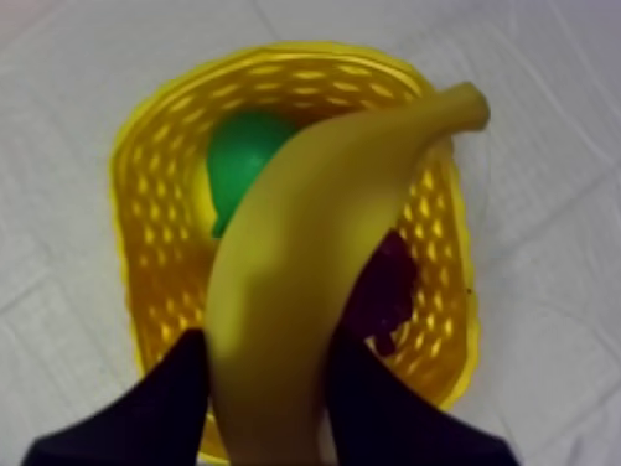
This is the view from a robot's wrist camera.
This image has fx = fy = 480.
* **nearer to lens (the green pear at [239, 161] / the spot at pixel [610, 222]):** The green pear at [239, 161].
* **spatial distance the green pear at [239, 161] to the yellow basket at [155, 211]:** 5.7 centimeters.
* **viewer distance to the yellow basket at [155, 211]:** 25.8 centimeters.
* **Euclidean the spot at pixel [450, 216]–the spot at pixel [610, 222]:** 18.7 centimeters.
* **the spot at pixel [450, 216] z-depth:** 25.3 centimeters.
* **the spot at pixel [507, 45] depth:** 33.9 centimeters.
* **point-to-point distance the spot at pixel [441, 61]–the spot at pixel [550, 25]:** 11.1 centimeters.
* **the spot at pixel [441, 61] camera range:** 33.8 centimeters.
